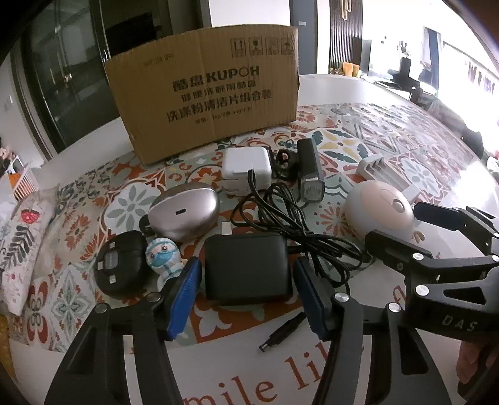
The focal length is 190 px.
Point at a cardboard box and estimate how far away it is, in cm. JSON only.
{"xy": [187, 90], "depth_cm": 17.3}
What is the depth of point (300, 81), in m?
0.463
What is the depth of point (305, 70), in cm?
262.0
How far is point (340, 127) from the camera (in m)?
0.263
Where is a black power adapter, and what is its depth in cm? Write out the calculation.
Pixel: (246, 267)
Endpoints: (205, 271), (288, 266)
Apparent size = √((288 − 205)² + (271 − 266)²) = 83 px
Actual size ≈ 5.0 cm
Distance from the camera = focal length × actual size ÷ apparent size = 190 × 5.0 ÷ 83 = 11.4 cm
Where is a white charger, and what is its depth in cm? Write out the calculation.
Pixel: (239, 160)
Endpoints: (221, 172), (271, 170)
Apparent size = √((271 − 221)² + (172 − 170)²) = 50 px
Actual size ≈ 4.3 cm
Distance from the camera = focal length × actual size ÷ apparent size = 190 × 4.3 ÷ 50 = 16.3 cm
